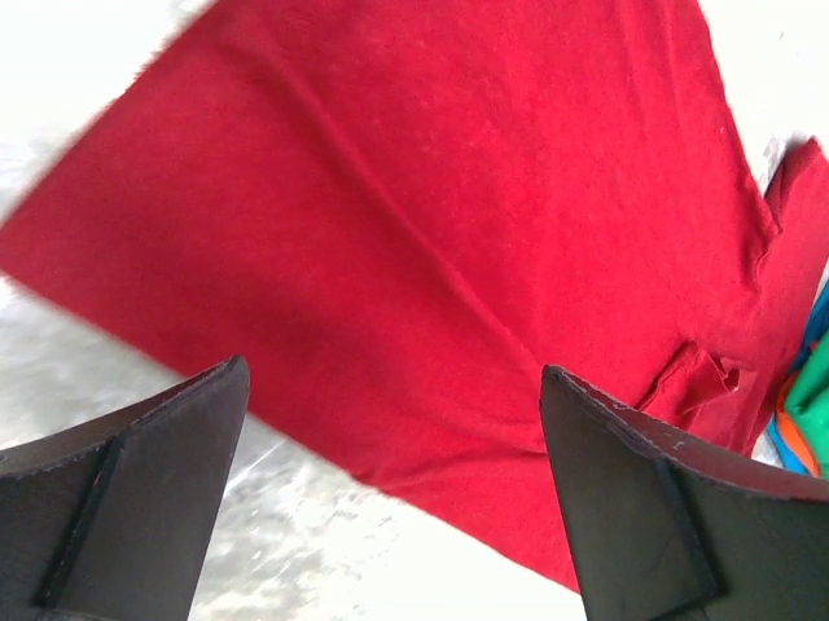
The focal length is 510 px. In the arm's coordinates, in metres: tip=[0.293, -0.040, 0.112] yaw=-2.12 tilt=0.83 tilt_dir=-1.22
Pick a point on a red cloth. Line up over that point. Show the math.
Red cloth: at (404, 203)
Spot straight below the gripper: (279, 303)
Gap right in the picture ≈ 0.064 m
Gap up in the picture ≈ 0.043 m
Picture right, in the arm's axes = (cos(yaw), sin(yaw)) = (cos(-2.12), sin(-2.12)) = (-0.522, -0.853)
Picture up, in the arm's axes = (-sin(yaw), cos(yaw)) = (0.853, -0.522)
Move = gap right × picture right + gap up × picture up = 0.064 × (-0.522, -0.853) + 0.043 × (0.853, -0.522) = (0.003, -0.077) m
Target = tip + move = (0.293, -0.040) + (0.003, -0.077) = (0.296, -0.117) m
Length of the move = √(0.003² + (-0.077)²) = 0.077 m
Lined up to begin with (within 0.02 m)? 0.077 ≥ 0.02, so no
